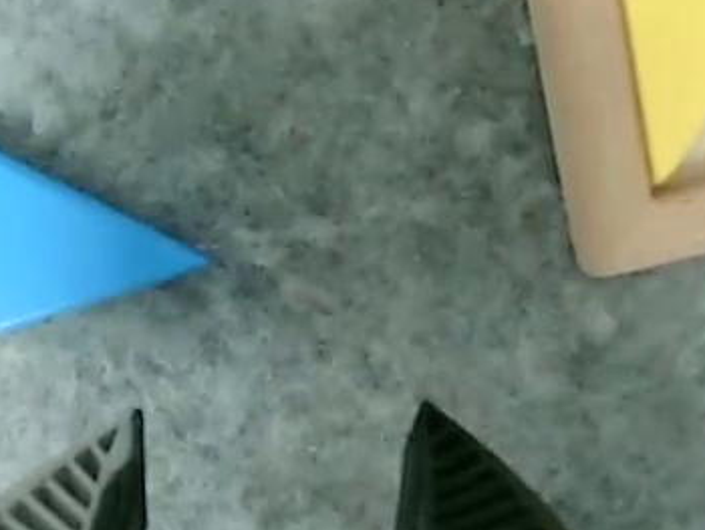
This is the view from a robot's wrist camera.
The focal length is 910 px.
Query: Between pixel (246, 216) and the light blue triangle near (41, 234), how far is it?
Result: about 31 mm
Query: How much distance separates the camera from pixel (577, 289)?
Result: about 146 mm
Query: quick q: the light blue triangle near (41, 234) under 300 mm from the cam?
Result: yes
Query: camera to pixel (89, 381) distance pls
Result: about 141 mm
